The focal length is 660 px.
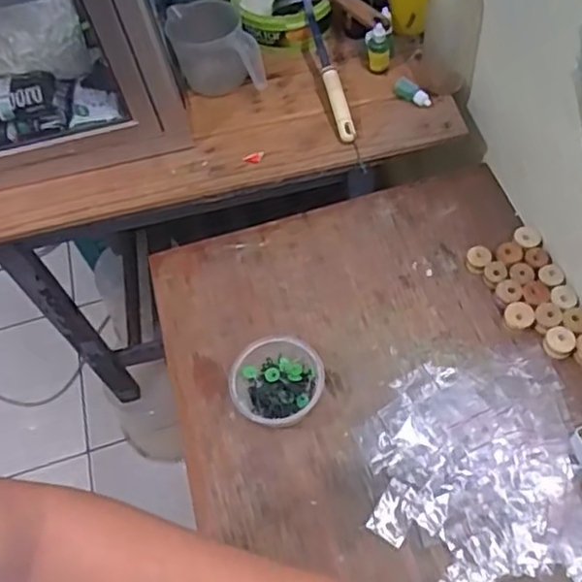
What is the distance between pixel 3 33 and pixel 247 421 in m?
0.562

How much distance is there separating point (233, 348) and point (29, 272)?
1.111 ft

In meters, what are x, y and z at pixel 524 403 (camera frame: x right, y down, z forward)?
(0.260, 0.124, 0.730)

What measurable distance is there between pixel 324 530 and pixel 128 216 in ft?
1.525

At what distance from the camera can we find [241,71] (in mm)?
937

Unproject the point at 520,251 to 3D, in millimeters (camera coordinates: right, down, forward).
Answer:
(296, -51, 829)

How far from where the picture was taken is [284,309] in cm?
85.3

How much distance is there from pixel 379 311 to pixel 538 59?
38.2cm

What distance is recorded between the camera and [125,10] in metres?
0.770

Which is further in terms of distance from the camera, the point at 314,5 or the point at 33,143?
the point at 314,5

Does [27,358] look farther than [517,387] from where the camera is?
Yes

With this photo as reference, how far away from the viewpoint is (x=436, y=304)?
823mm

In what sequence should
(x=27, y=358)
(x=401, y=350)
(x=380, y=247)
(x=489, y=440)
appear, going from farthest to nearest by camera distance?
(x=27, y=358) → (x=380, y=247) → (x=401, y=350) → (x=489, y=440)

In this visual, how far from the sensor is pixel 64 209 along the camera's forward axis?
85.4 cm

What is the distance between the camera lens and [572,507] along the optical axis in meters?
0.676

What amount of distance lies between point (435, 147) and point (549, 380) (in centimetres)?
35.0

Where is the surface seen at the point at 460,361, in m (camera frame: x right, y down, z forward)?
(0.204, 0.084, 0.787)

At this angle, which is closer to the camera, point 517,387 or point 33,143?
point 517,387

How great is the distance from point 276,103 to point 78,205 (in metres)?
0.303

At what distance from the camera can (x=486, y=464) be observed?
706mm

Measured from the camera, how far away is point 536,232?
85.0cm

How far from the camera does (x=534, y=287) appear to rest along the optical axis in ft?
2.620

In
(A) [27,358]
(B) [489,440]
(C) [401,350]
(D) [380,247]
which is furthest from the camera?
(A) [27,358]
